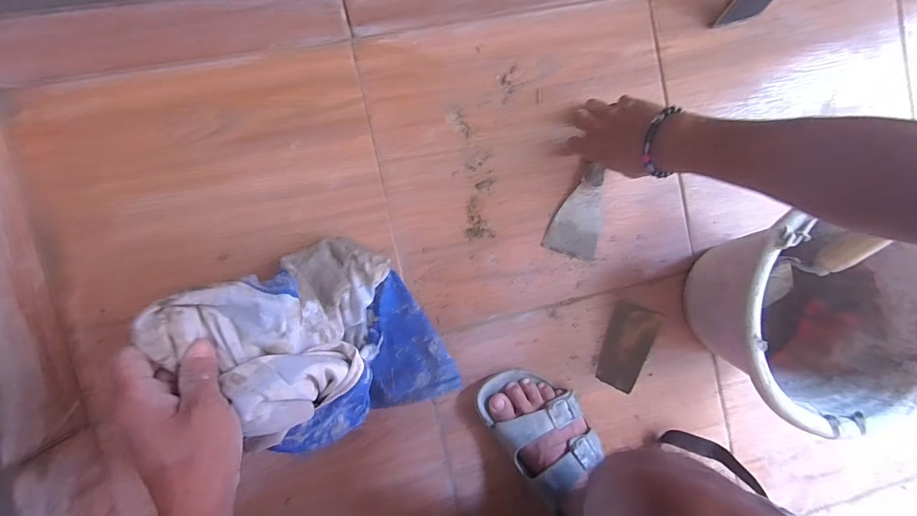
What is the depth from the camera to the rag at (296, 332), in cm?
39.2
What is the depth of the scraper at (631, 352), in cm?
51.3
